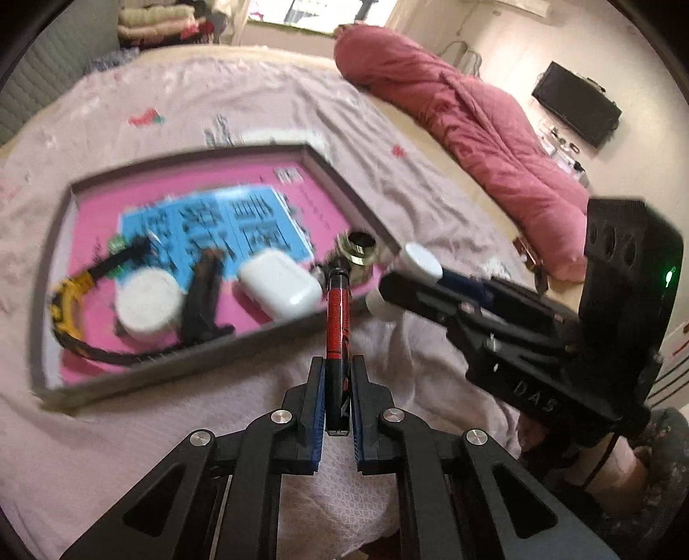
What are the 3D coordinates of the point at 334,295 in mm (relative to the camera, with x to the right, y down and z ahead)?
(-3, 0, 129)

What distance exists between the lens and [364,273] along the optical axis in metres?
0.217

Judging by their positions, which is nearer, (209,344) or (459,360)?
(209,344)

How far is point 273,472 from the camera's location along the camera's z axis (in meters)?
0.060

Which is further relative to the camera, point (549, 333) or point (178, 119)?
point (178, 119)

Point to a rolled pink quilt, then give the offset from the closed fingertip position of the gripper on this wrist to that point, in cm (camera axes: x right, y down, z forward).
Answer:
(466,116), offset (41.3, -62.3, 52.3)

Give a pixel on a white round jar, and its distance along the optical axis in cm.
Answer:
(148,304), 13.9 cm

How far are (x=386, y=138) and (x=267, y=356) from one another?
0.496 meters

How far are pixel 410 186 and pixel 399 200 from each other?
0.059 metres

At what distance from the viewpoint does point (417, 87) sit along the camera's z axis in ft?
2.262

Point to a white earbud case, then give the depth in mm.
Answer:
(280,289), 174 mm

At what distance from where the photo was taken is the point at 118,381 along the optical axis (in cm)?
10.5

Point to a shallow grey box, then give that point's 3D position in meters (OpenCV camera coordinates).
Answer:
(339, 179), at (0.000, -0.126, 0.270)

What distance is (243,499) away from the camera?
0.045 metres

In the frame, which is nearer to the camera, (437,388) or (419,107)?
(437,388)

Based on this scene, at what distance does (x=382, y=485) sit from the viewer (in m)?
0.140

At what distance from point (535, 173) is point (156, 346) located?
35.81 inches

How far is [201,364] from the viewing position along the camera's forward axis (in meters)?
0.141

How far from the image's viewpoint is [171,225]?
0.198 metres

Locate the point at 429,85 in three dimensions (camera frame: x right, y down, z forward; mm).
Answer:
(307, -720, 665)

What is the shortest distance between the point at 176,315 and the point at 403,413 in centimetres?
14.4
